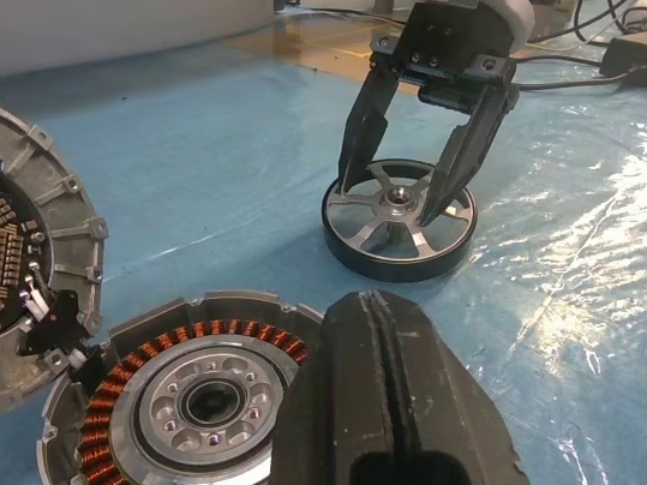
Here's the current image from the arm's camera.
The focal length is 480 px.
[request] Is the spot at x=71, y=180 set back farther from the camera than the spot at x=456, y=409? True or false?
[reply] true
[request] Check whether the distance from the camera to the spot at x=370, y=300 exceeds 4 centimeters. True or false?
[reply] true
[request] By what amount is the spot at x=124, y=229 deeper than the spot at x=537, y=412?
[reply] 10.3 centimeters
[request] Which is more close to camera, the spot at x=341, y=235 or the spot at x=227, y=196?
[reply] the spot at x=341, y=235
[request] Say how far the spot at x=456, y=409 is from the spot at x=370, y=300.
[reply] 3.1 centimeters
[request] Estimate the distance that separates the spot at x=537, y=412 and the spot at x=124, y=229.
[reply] 23.5 centimeters
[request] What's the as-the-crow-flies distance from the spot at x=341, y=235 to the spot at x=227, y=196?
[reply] 10.1 centimeters
